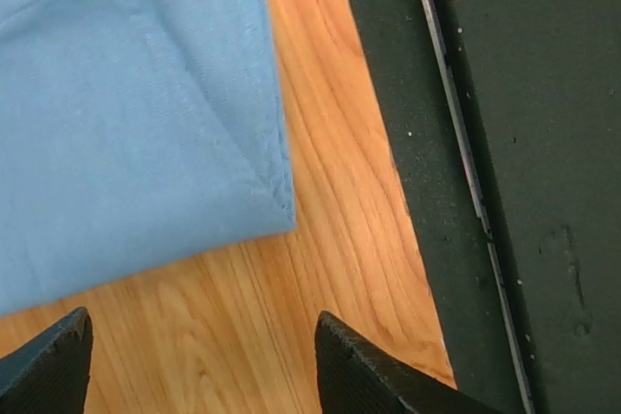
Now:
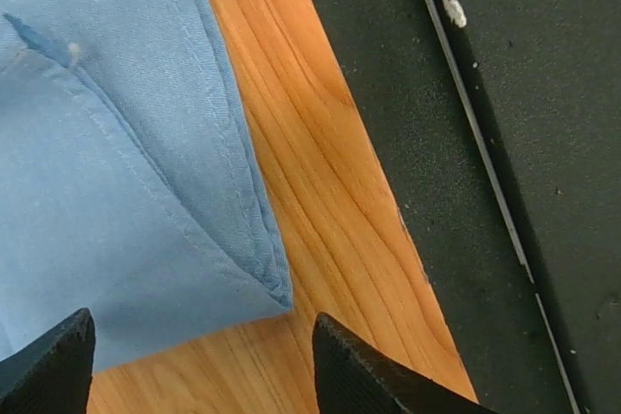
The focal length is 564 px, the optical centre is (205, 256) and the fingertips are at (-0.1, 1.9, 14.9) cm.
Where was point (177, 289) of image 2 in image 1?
[199, 195]
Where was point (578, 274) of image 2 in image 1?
[526, 215]
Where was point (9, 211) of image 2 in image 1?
[50, 117]
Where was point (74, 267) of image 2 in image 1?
[106, 173]
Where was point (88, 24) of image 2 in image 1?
out of view
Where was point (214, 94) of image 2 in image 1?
[252, 30]
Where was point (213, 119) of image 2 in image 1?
[249, 51]
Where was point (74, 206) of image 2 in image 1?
[115, 116]
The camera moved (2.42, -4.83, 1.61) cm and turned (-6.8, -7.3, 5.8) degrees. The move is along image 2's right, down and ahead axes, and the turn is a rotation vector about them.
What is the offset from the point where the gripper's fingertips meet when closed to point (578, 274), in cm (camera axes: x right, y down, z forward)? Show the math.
Match in image 1: (526, 215)
Lens distortion: small
Without the rotation = (526, 215) rotated by (6.8, 7.3, -5.8) degrees = (627, 100)
Parallax in y = 100 − 274 = -174 px
Pixels from centre = 100 − 256 = -156 px
Depth = (focal length × move down − pixels from centre × move ahead) / parallax = (564 × (-4.83) − (-156) × 1.61) / (-174) = (-2724.12 − (-251.16)) / (-174) = -2472.96 / (-174) = 14.2 cm
Right of the camera = (x − centre x) × depth / focal length = (578 − 205) × 14.2 / 564 = 9.4 cm
Down from the camera = (y − centre y) × depth / focal length = (274 − 256) × 14.2 / 564 = 0.5 cm
From the fingertips = (right, down, depth) − fingertips = (9.4, 0.5, 14.2) − (-0.1, 1.9, 14.9) = (9.5, -1.4, -0.7) cm
Would the fingertips close on that exact spot? no
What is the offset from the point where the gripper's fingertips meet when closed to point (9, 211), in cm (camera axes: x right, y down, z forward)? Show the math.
Match in image 1: (50, 117)
Lens distortion: small
Without the rotation = (50, 117) rotated by (6.8, 7.3, -5.8) degrees = (104, 62)
Parallax in y = 62 − 211 = -149 px
Pixels from centre = 62 − 256 = -194 px
Depth = (focal length × move down − pixels from centre × move ahead) / parallax = (564 × (-4.83) − (-194) × 1.61) / (-149) = (-2724.12 − (-312.34)) / (-149) = -2411.78 / (-149) = 16.2 cm
Right of the camera = (x − centre x) × depth / focal length = (9 − 205) × 16.2 / 564 = -5.6 cm
Down from the camera = (y − centre y) × depth / focal length = (211 − 256) × 16.2 / 564 = -1.3 cm
From the fingertips = (right, down, depth) − fingertips = (-5.6, -1.3, 16.2) − (-0.1, 1.9, 14.9) = (-5.5, -3.2, 1.3) cm
Would the fingertips close on that exact spot? no
